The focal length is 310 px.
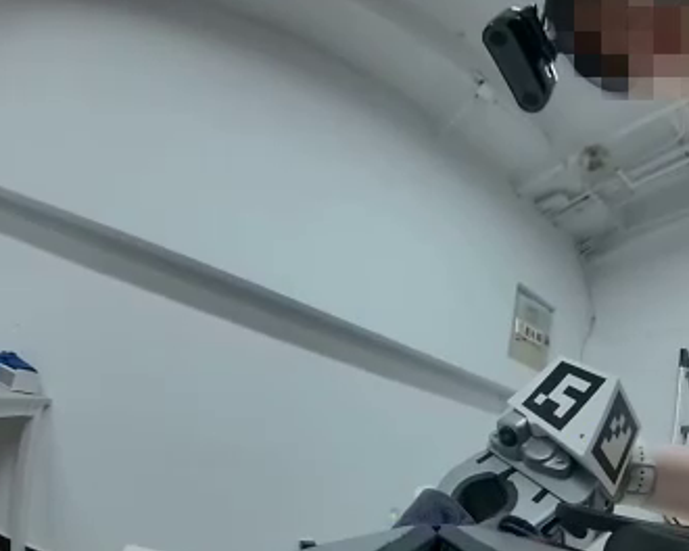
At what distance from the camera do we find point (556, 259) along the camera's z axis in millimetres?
2410

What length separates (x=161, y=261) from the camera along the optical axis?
148.9cm

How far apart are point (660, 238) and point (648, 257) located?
214 mm

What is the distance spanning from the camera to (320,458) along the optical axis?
1.384 meters

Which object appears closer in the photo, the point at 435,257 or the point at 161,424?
the point at 161,424

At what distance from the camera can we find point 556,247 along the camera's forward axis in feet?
8.108

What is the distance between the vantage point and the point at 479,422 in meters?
1.732

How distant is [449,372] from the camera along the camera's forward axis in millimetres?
1761

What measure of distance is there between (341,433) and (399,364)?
1.660ft

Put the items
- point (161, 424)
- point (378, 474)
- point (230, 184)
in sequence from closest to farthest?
point (161, 424), point (378, 474), point (230, 184)

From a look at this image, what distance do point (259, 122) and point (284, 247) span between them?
2.508ft

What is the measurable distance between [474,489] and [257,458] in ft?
4.549

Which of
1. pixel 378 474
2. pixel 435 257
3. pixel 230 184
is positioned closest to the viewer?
pixel 378 474

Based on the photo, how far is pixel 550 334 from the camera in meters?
2.097

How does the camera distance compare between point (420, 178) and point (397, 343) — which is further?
point (420, 178)

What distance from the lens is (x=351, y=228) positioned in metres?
1.782

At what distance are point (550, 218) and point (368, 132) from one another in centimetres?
179.1

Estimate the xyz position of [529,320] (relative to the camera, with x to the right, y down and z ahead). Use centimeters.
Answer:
(135.3, 27.7, 206.5)

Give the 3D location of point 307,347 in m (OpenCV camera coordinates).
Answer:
(-0.188, 0.347, 1.568)

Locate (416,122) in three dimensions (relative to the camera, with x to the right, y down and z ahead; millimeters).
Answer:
(462, -1122, 2263)

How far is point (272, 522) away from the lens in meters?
1.203

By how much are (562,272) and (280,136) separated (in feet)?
7.871

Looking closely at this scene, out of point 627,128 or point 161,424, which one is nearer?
point 161,424
